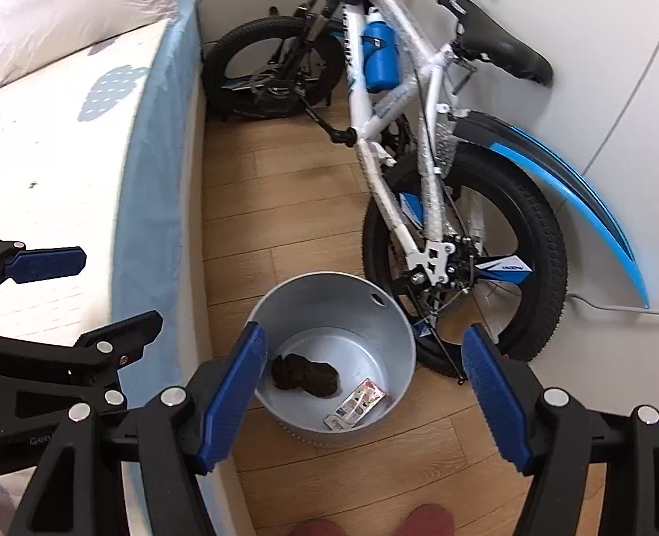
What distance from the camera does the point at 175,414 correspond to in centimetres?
7.3

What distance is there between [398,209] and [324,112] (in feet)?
2.330

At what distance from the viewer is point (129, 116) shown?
0.334 meters

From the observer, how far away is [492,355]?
0.309 ft

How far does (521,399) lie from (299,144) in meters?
1.071

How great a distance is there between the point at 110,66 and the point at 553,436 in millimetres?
670

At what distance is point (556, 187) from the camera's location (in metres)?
0.353

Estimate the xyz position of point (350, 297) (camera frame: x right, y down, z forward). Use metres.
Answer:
(0.032, 0.046, 0.545)

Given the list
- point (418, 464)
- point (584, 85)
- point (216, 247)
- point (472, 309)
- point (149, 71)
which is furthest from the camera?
point (216, 247)

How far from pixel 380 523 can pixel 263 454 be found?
26.6 cm

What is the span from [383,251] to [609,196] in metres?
0.453

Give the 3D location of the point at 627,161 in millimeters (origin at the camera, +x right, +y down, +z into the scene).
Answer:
(376, -129, 302)

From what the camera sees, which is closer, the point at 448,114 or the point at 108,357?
the point at 108,357

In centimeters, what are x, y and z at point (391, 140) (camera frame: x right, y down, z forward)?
(12.9, -27.1, 69.7)

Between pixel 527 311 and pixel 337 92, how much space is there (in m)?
1.060

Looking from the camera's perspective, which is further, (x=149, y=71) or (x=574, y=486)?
(x=149, y=71)

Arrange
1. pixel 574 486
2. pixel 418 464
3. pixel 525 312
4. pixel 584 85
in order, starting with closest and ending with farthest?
pixel 574 486
pixel 584 85
pixel 525 312
pixel 418 464

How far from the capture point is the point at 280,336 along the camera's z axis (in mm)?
631

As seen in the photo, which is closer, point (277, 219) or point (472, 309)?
point (472, 309)

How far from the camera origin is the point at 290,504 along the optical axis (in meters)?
0.552

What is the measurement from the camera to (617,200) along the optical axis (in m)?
0.335

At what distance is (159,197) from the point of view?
409 millimetres

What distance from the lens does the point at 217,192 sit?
934mm
